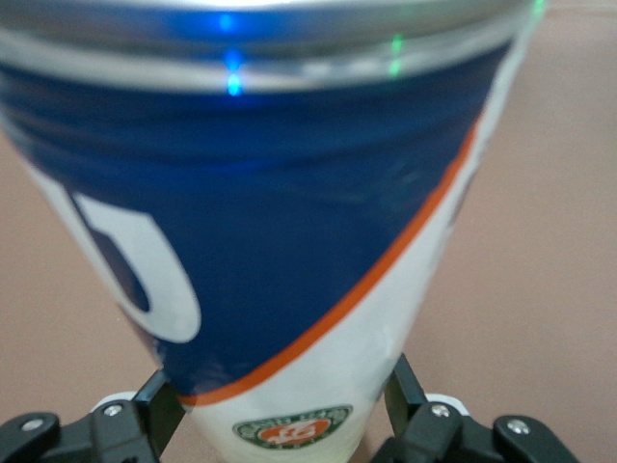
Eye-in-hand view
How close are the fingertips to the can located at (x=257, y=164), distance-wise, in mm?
102
